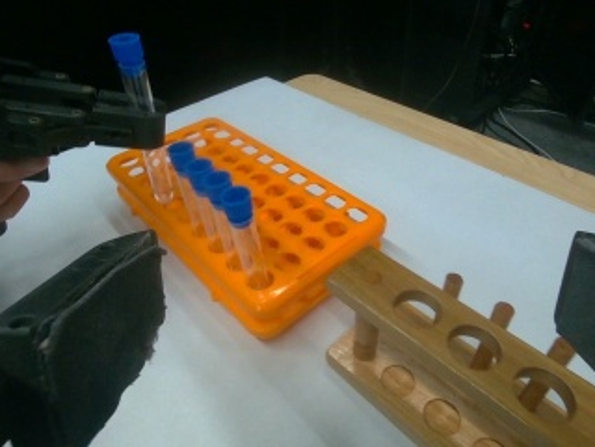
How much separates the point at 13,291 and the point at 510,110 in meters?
2.00

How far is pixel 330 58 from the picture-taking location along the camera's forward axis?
62.23 inches

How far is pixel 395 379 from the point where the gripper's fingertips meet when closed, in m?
0.16

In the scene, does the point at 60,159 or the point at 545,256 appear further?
the point at 60,159

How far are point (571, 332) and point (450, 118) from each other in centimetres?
170.2

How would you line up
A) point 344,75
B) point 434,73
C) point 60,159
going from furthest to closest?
point 344,75 > point 434,73 > point 60,159

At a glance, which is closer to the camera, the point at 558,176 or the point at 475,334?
the point at 475,334

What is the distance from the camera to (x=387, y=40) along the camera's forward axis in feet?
4.89

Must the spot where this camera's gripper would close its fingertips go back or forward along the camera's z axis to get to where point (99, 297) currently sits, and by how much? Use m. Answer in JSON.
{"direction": "back", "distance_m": 0.044}

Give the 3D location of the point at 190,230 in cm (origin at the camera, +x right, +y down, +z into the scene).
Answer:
(-7.7, 0.5, 29.9)

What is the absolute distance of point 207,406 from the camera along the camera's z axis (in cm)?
24.8

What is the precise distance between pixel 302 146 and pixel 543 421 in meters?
0.38

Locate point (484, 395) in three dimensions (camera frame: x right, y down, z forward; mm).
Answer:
(74, 68, 156)

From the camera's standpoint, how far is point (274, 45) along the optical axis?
58.07 inches

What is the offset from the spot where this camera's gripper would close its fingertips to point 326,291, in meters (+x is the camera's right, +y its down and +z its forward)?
(0.006, 0.042, 0.175)

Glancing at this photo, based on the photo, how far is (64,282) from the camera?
68 mm

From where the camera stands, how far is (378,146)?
1.523 ft

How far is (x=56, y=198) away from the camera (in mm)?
428

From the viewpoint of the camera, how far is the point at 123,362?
75mm

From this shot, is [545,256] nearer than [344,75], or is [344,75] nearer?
[545,256]

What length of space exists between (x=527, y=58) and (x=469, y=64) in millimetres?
528

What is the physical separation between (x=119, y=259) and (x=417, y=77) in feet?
5.33

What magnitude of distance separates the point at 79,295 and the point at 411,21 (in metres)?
1.59

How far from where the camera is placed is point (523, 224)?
347 millimetres

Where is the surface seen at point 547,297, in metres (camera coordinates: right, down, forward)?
(0.184, 0.054, 0.288)

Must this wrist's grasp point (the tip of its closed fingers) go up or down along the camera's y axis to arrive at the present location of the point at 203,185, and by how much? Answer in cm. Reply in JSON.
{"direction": "up", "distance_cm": 2.9}

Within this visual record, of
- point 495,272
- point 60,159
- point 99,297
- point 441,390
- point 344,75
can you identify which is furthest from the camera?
point 344,75
